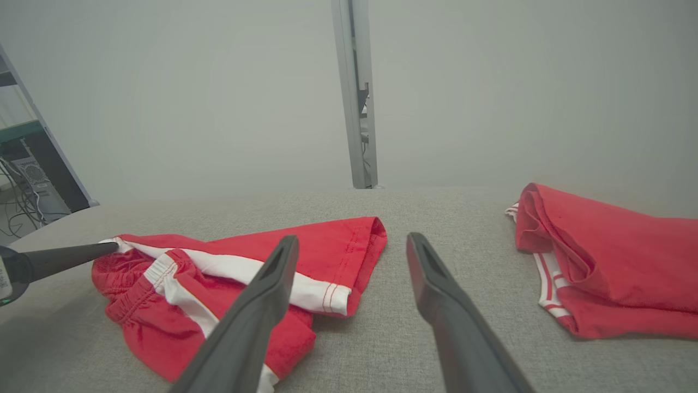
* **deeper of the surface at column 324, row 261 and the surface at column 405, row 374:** The surface at column 324, row 261
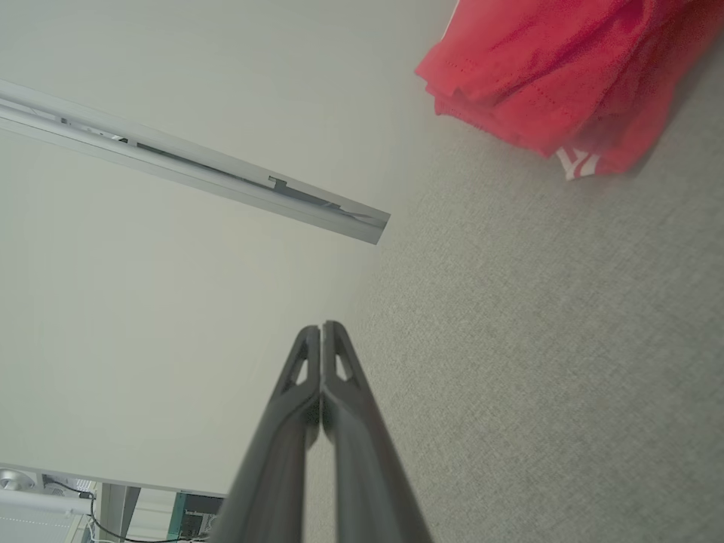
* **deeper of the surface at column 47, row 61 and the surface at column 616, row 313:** The surface at column 47, row 61
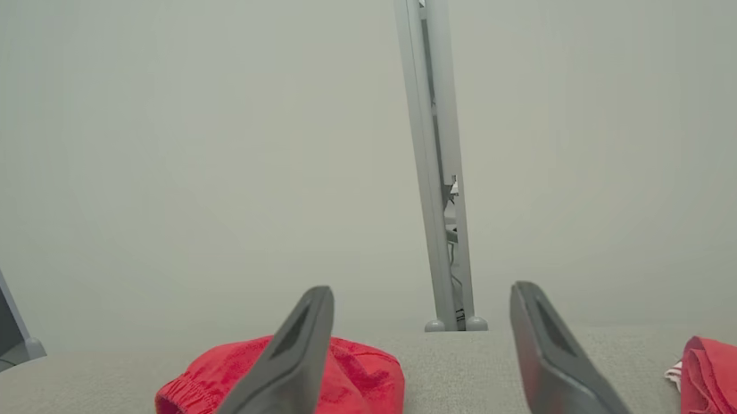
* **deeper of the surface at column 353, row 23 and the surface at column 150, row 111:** The surface at column 150, row 111
